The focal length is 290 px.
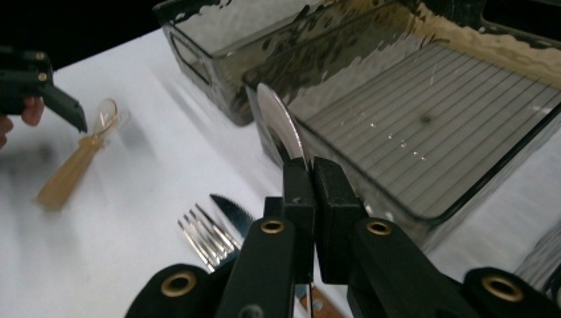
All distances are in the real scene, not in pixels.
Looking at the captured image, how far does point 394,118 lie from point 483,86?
0.313 ft

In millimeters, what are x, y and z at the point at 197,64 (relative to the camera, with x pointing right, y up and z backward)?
(-79, 92, -276)

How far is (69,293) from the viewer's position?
0.650 ft

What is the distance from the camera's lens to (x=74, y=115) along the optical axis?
0.23 m

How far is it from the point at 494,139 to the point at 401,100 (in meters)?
0.08

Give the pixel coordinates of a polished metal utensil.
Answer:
(281, 125)

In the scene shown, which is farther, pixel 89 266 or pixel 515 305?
pixel 89 266

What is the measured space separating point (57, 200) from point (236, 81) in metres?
0.18

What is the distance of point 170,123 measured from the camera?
0.30 m

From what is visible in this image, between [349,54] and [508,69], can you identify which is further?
[508,69]

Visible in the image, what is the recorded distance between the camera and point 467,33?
30.1 cm

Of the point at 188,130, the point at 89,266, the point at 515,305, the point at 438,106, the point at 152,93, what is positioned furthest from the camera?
the point at 152,93

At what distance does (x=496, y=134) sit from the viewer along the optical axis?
0.762 ft

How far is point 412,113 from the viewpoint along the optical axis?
10.23 inches

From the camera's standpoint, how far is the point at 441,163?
22.2cm

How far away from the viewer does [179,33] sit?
26.3 cm

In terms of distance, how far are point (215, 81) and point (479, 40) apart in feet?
0.90

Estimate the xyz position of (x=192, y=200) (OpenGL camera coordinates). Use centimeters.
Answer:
(-7.1, -3.3, -23.4)
